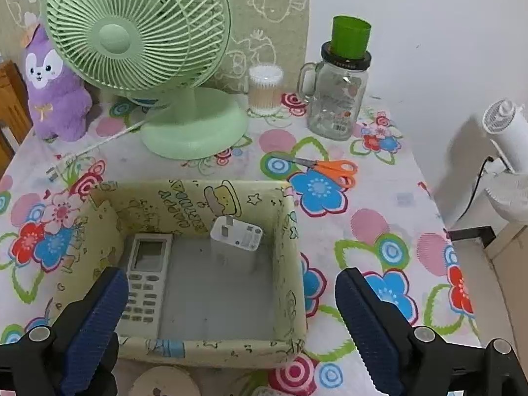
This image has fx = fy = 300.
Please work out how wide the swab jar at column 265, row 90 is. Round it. Around 5 cm across.
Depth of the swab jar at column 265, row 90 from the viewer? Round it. 46 cm from the camera.
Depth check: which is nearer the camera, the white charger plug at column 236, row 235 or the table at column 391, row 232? The white charger plug is nearer the lens.
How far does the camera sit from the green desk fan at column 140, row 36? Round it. Looks like 25 cm.
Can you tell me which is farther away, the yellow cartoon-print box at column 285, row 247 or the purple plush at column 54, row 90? The purple plush is farther.
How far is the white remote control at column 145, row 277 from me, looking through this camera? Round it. It's roughly 29 cm from the lens.
